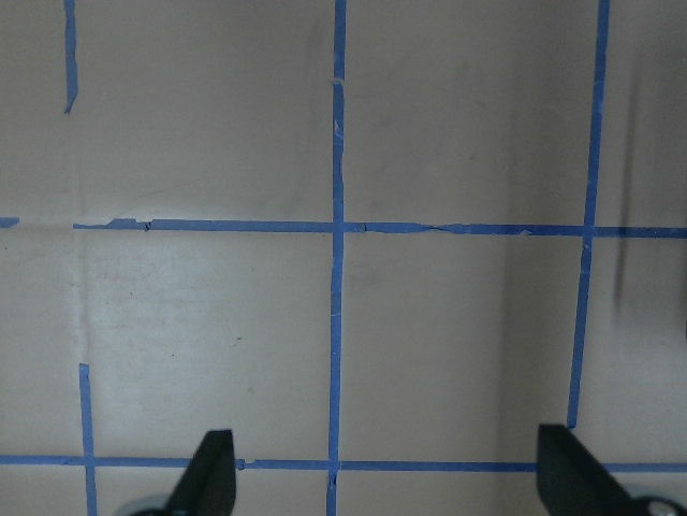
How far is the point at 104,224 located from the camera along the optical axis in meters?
0.471

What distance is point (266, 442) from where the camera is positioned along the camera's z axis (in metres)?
0.501

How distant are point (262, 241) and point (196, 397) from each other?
0.556ft

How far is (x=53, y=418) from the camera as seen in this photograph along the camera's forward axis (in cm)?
49.7

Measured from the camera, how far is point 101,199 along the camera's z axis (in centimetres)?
46.8

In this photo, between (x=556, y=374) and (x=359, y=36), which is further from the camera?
(x=556, y=374)

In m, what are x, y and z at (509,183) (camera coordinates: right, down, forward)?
(0.153, -0.070, 0.468)

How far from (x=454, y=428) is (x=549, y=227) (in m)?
0.218

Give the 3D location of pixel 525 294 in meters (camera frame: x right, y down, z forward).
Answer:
(0.173, 0.035, 0.482)

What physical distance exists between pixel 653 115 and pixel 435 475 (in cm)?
40.5

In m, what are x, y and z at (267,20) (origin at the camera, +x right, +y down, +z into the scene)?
(-0.070, -0.212, 0.447)

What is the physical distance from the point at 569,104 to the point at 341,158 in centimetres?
21.5

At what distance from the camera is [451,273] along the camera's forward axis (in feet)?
1.572

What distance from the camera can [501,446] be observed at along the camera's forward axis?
503mm

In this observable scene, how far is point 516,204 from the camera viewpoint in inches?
18.52

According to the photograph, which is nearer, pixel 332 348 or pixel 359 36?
pixel 359 36

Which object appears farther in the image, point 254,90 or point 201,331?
point 201,331

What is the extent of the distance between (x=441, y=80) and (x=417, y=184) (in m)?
0.096

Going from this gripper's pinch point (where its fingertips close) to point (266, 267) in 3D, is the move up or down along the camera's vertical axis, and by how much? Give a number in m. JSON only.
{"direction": "up", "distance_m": 0.049}

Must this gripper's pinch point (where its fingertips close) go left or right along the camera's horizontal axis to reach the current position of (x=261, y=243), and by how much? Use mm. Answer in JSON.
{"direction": "left", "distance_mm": 92}

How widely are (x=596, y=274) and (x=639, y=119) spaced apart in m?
0.148

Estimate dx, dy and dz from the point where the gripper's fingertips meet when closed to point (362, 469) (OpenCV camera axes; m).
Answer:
(0.005, 0.156, 0.345)

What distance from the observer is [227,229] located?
472 mm

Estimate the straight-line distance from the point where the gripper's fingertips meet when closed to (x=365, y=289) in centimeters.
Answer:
32.2

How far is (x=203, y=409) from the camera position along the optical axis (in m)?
0.496
